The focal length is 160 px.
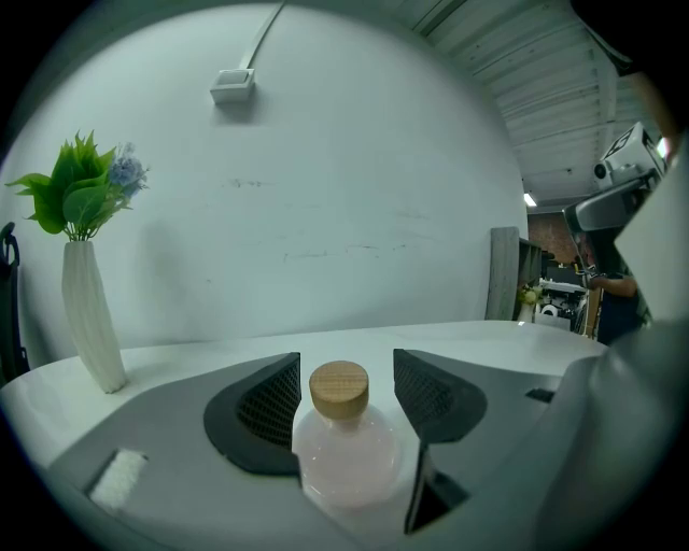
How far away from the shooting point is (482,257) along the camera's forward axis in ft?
1.929

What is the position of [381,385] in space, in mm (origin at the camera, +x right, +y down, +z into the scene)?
(44, 141, 182)

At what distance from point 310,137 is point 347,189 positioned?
0.152 meters

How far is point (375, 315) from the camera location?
0.404 metres

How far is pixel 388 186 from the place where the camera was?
1.254ft

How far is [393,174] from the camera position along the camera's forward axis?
15.13 inches

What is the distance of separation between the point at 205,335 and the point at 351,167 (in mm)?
493

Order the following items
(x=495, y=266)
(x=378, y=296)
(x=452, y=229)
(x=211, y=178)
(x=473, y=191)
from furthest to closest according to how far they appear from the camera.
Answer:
(x=495, y=266), (x=473, y=191), (x=452, y=229), (x=378, y=296), (x=211, y=178)

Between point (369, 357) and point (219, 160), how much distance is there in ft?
1.538

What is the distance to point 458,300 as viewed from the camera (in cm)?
54.2

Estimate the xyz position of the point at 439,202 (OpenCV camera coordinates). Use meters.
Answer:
(0.299, -0.236, 0.458)

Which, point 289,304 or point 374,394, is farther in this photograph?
point 289,304

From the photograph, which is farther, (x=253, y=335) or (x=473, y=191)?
(x=473, y=191)

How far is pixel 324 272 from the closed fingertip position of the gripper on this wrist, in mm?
249

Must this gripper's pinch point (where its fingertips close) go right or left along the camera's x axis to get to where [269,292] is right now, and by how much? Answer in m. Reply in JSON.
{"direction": "left", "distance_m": 0.163}

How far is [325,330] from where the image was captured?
1.176ft

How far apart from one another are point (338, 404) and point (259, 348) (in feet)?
0.849

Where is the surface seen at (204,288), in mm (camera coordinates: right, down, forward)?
(-279, 26, 256)

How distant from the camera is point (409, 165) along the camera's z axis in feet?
1.318

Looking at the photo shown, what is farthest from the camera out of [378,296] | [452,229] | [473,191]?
[473,191]

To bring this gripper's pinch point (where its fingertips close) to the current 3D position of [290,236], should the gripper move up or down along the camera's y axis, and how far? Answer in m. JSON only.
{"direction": "up", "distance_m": 0.133}

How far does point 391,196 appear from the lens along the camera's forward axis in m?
0.388

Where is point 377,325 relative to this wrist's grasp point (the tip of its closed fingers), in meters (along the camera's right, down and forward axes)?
(0.071, 0.077, 0.300)

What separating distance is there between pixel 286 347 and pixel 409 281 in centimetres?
34.8

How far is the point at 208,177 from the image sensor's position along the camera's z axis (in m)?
0.233

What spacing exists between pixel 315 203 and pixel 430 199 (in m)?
0.351

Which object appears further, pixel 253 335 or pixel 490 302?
pixel 490 302
